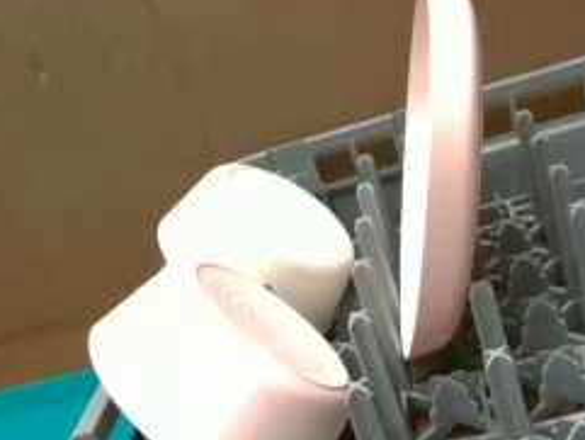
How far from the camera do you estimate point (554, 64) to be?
22.02 inches

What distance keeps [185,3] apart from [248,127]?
97 millimetres

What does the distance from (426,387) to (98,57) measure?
350mm

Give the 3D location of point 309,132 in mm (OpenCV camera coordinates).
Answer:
(14, -64, 601)

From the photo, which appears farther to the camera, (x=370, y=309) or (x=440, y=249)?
(x=370, y=309)

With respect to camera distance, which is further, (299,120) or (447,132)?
(299,120)

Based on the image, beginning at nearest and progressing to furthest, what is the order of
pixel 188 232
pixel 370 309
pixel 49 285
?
1. pixel 370 309
2. pixel 188 232
3. pixel 49 285

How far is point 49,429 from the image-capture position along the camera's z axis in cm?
52.4

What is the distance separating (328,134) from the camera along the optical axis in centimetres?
57.8

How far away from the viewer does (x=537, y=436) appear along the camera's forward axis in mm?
339

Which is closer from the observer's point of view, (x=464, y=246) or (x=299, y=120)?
(x=464, y=246)

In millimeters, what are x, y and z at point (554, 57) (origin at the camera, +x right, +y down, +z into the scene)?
(185, -113, 558)

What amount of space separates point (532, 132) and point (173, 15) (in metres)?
0.27

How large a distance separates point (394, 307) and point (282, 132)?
225 millimetres

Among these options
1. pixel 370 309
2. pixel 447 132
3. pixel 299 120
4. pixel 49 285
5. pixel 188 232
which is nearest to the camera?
pixel 447 132

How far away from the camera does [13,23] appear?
59.2cm

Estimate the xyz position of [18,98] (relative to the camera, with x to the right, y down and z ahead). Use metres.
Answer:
(-0.206, -0.090, 0.614)

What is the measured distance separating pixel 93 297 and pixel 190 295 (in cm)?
39.7

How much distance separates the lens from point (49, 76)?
604mm

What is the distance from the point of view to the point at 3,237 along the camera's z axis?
0.66 meters

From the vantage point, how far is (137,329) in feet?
1.00

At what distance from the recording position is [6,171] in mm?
640

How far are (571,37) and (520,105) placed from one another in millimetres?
59
